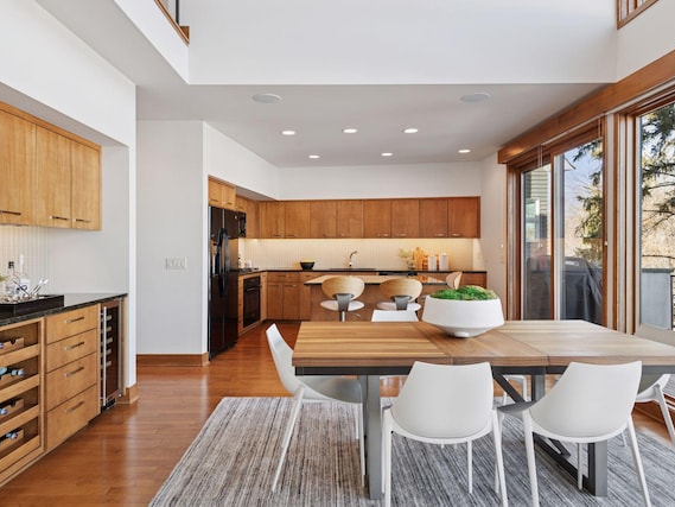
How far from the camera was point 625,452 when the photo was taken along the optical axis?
9.48 ft

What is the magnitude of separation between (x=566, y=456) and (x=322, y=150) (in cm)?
494

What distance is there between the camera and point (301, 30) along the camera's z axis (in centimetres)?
387

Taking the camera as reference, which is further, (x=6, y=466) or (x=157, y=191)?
(x=157, y=191)

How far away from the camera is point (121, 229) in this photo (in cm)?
391

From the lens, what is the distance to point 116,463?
2.81m

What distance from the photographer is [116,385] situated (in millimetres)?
3772

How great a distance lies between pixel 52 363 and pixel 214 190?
2.98 m

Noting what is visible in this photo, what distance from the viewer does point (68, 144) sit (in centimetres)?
346

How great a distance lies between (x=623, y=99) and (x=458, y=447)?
115 inches

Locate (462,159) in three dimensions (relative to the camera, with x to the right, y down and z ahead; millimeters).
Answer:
(1980, -1489, 7490)

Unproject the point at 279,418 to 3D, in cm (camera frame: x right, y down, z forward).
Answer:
(-43, 123, 354)

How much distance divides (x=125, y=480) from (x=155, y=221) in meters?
3.06

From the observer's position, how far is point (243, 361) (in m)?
5.32

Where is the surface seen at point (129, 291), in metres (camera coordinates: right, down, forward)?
(-1.71, 0.31, 3.90)

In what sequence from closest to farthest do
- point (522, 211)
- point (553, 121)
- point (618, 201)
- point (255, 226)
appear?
1. point (618, 201)
2. point (553, 121)
3. point (522, 211)
4. point (255, 226)

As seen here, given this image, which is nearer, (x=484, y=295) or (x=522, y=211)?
(x=484, y=295)

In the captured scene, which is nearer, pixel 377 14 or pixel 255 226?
pixel 377 14

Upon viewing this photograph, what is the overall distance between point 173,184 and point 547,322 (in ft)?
12.8

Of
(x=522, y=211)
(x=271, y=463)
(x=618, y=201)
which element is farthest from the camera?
(x=522, y=211)

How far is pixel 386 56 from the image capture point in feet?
12.7

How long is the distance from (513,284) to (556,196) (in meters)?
1.61

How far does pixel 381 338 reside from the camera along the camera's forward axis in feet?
8.45
